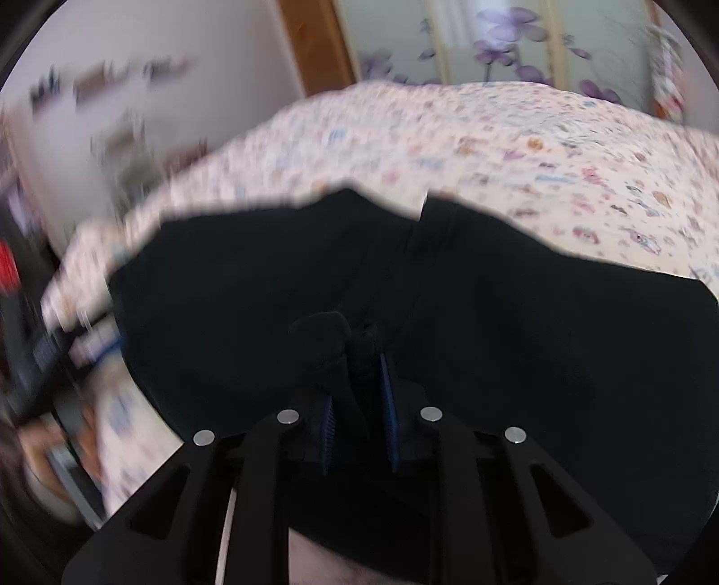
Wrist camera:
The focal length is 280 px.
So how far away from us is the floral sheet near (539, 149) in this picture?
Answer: It's roughly 302 mm from the lens.
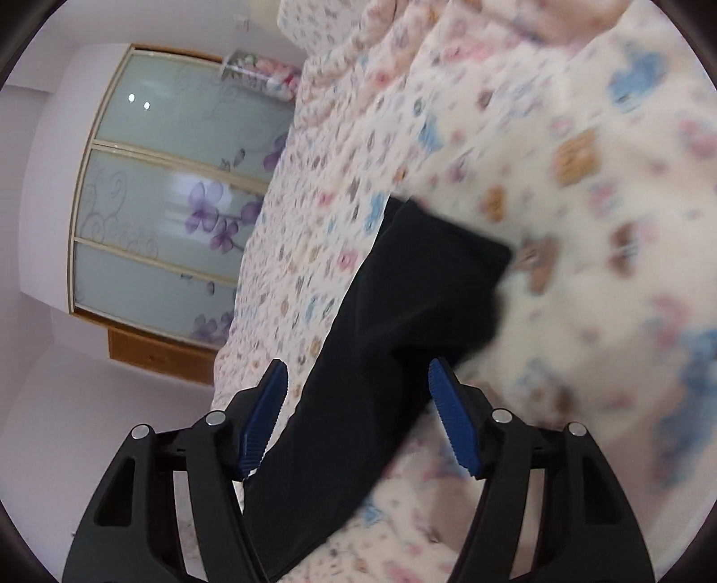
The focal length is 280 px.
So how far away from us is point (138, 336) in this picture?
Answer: It's roughly 2000 mm from the lens.
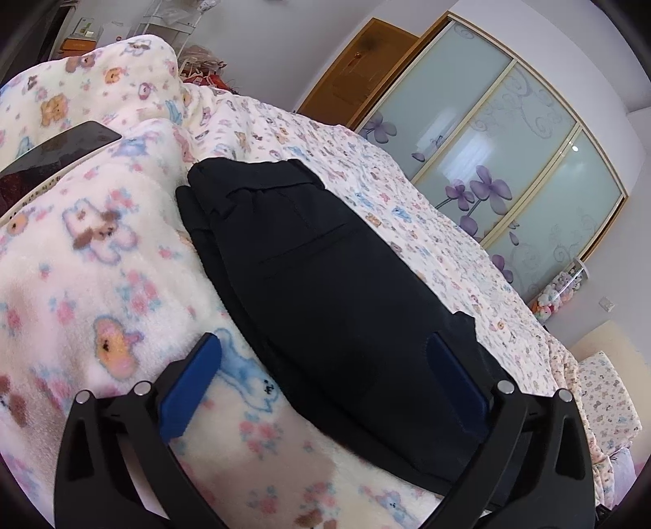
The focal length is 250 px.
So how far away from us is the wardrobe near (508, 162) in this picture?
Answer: It's roughly 1568 mm from the lens.
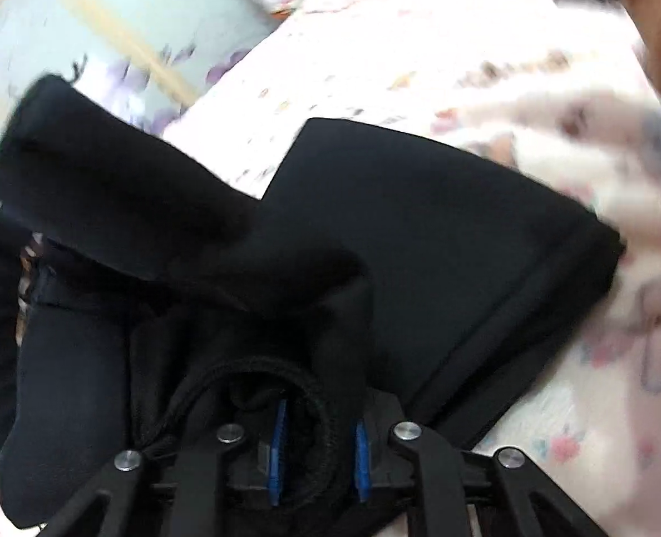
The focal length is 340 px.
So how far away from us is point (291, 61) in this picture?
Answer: It's roughly 573 mm from the lens.
